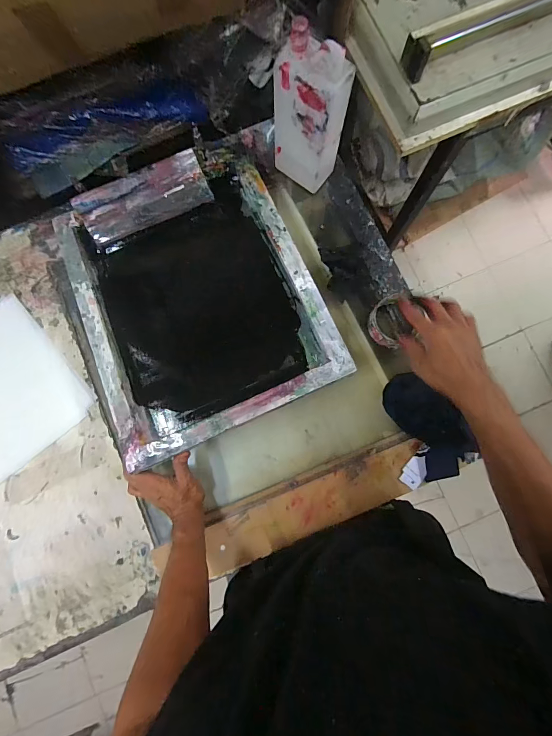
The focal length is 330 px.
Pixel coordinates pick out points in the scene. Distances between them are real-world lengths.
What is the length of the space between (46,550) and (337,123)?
80.6 cm

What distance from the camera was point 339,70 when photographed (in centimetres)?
40.8

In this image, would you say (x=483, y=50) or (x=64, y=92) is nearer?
(x=483, y=50)

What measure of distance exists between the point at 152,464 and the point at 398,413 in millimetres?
391

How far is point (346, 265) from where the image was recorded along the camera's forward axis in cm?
58.3

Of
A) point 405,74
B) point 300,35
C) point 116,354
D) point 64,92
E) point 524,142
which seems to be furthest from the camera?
point 524,142

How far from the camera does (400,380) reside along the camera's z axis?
1.765 feet

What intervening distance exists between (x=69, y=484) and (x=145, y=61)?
0.836 meters

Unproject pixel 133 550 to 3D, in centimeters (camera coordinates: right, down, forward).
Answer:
(-23.1, 29.6, 53.7)

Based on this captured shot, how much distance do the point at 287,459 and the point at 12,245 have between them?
0.628 metres

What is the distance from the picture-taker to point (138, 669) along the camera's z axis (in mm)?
330

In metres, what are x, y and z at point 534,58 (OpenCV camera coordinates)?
(0.491, -0.588, 0.627)

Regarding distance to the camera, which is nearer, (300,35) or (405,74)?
(300,35)

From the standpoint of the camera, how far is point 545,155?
1.349 metres

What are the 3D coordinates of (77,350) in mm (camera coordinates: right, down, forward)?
(-349, -31, 580)

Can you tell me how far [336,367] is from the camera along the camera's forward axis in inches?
18.82

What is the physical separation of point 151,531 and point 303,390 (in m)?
0.347

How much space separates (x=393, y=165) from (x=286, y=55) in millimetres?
850

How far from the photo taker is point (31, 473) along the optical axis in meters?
0.555

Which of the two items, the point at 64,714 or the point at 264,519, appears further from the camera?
the point at 64,714

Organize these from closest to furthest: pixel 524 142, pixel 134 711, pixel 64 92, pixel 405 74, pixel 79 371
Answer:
1. pixel 134 711
2. pixel 79 371
3. pixel 405 74
4. pixel 64 92
5. pixel 524 142

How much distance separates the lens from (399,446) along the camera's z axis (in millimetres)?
548

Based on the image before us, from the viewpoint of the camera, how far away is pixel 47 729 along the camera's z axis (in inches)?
45.24
